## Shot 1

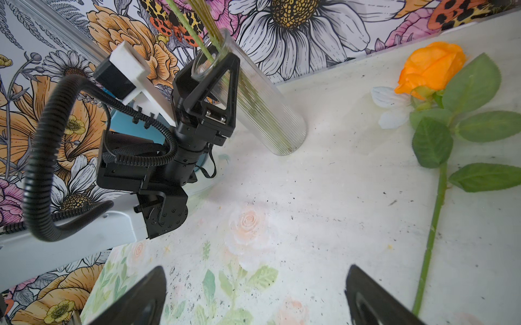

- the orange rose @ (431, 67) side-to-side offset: 21 centimetres right
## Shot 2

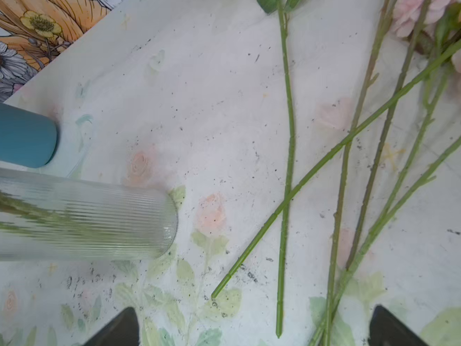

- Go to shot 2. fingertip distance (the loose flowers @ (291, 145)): 19 centimetres
